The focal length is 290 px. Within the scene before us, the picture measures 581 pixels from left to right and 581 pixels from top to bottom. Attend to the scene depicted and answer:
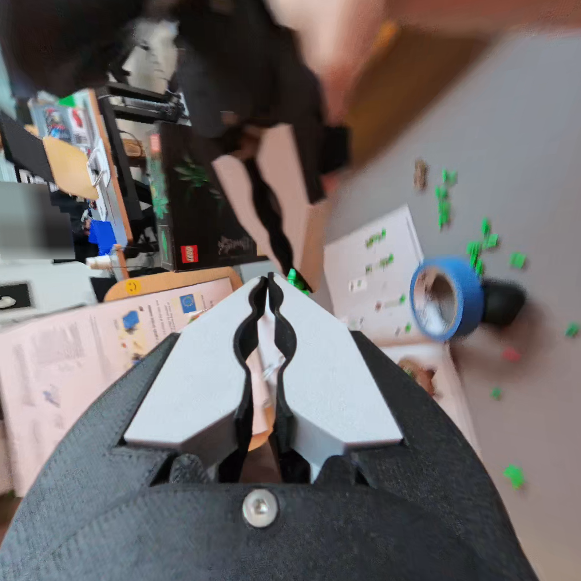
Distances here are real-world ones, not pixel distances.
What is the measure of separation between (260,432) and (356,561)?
20.28 inches

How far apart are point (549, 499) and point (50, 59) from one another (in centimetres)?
55.5

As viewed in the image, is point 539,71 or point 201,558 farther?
point 539,71

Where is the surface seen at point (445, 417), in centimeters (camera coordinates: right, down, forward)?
(3.6, 3.0, 7.1)

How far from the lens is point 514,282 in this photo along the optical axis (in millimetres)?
352

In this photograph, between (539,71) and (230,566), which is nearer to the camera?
(230,566)

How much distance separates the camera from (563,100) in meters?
0.306

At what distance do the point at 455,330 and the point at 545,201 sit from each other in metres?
0.156

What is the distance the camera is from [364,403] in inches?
2.86

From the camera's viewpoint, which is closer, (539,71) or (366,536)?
(366,536)

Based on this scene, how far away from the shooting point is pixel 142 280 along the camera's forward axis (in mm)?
481

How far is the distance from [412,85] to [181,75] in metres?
0.347

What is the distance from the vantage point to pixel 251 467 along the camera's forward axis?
2350mm

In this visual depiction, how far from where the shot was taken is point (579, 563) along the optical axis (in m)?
0.337

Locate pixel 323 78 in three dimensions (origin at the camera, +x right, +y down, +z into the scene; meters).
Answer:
(0.016, -0.108, 0.159)

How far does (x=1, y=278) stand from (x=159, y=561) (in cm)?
481.9

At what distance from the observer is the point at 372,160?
45.3cm

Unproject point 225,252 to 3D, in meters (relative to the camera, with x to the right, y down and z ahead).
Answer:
(-0.103, -0.058, 0.454)

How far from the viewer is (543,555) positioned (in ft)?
1.182

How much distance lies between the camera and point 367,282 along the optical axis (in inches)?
19.22

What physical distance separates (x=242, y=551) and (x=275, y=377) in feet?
2.252
